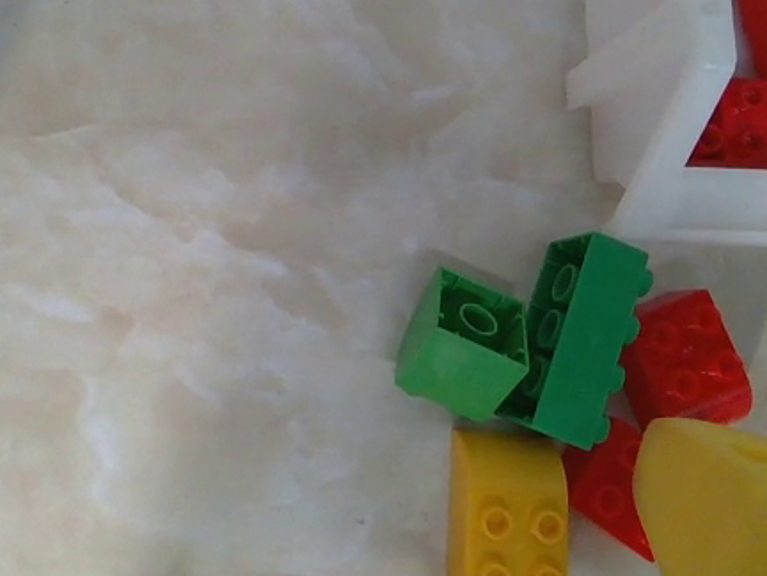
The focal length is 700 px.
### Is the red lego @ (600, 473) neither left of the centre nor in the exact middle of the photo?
Yes

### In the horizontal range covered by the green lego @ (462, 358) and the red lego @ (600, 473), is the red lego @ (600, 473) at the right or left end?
Right

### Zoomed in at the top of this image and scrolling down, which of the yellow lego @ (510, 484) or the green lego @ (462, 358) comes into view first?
The green lego

